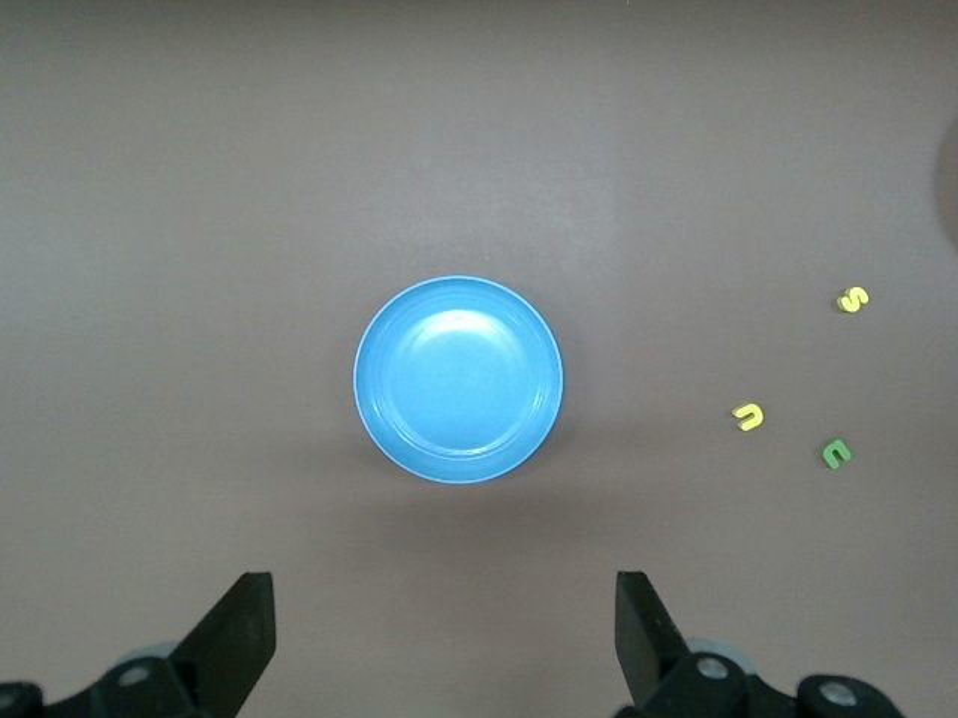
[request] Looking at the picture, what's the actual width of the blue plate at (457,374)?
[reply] 198 millimetres
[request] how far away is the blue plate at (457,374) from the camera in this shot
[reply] 567 millimetres
